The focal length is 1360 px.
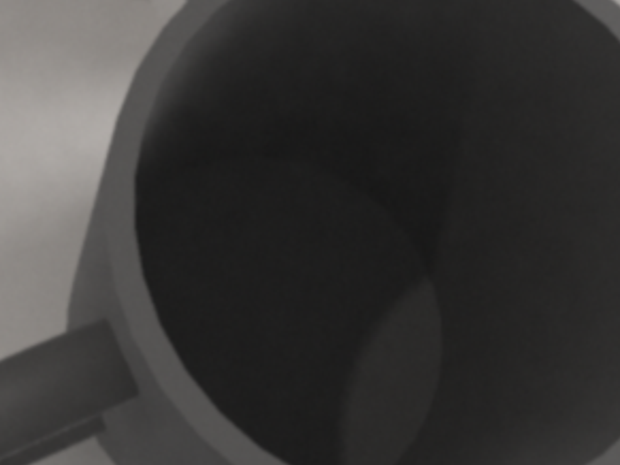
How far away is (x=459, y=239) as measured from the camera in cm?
22.0

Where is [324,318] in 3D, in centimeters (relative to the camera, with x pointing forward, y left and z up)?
(23.3, -0.2, -1.5)

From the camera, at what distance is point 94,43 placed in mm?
239

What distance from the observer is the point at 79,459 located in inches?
8.77

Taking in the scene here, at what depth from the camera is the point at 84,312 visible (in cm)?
17.8

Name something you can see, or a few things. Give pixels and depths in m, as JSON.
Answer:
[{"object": "mug", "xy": [365, 257], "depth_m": 0.237}]

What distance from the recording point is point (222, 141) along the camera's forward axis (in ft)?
0.727

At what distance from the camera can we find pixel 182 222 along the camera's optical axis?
0.231 meters

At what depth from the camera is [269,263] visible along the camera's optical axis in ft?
0.763

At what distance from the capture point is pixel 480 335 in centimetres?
21.8
